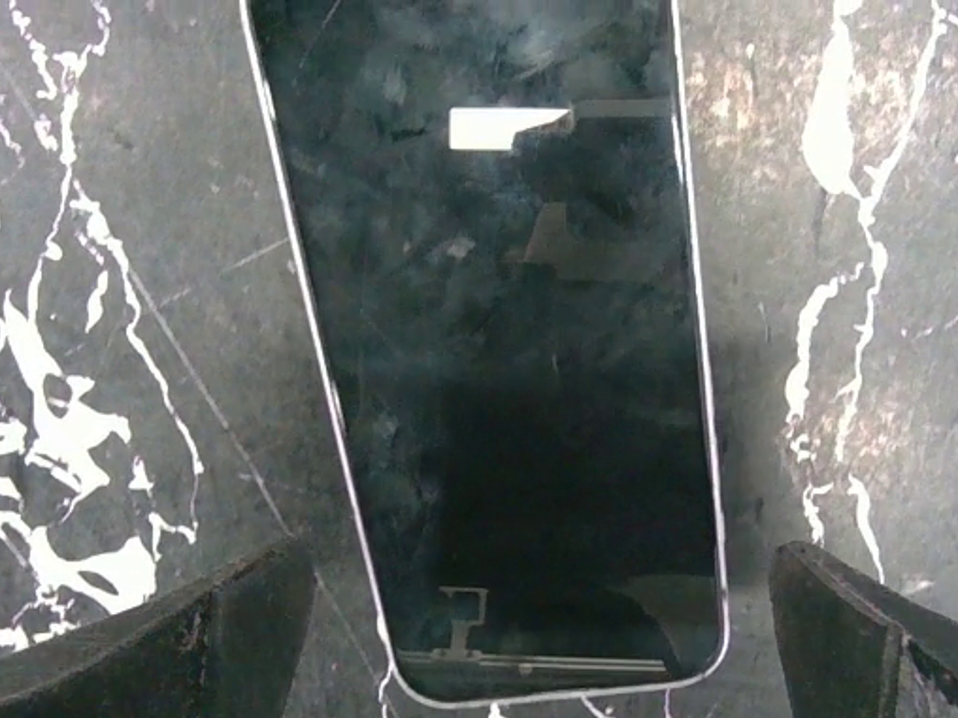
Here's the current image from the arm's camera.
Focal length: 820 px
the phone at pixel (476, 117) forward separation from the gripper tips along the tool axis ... 2.0 inches.
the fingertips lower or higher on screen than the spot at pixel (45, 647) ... Higher.
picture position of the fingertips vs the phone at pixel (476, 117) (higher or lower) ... Lower.
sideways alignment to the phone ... Left: 0.4 inches.
